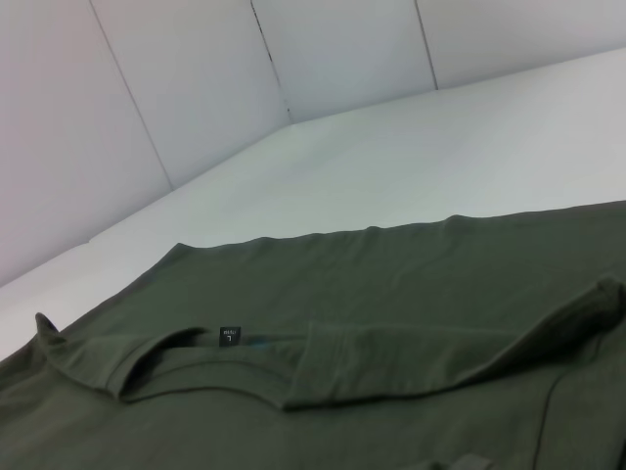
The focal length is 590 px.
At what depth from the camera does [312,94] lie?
1341mm

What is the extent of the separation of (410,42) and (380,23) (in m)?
0.07

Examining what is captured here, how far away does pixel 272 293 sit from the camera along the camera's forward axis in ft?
1.68

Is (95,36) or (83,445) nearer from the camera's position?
(83,445)

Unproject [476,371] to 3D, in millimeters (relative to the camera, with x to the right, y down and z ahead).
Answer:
(83, 70, 314)

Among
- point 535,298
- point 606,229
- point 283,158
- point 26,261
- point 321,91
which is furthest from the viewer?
point 321,91

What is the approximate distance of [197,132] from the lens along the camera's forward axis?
3.967 feet

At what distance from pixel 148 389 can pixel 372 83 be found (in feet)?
3.10

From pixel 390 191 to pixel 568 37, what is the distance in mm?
517

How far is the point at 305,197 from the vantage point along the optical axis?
78.2 cm

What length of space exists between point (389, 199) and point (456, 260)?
21.2 cm

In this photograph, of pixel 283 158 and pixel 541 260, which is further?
pixel 283 158

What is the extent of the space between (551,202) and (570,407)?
0.27 metres

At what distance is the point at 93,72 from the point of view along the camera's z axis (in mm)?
1038

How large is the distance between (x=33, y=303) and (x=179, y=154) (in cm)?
49.6

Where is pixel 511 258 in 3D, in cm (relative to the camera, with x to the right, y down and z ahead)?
(13.9, 1.5, 43.1)

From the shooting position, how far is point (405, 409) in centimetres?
31.0

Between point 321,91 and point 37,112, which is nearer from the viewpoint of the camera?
point 37,112

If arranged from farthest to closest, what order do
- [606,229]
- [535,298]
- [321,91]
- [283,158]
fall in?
1. [321,91]
2. [283,158]
3. [606,229]
4. [535,298]

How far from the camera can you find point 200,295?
0.57 metres

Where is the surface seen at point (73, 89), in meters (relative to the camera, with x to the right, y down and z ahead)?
(-0.412, -0.249, 1.008)

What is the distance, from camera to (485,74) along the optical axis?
1.09 metres

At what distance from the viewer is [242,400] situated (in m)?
0.37
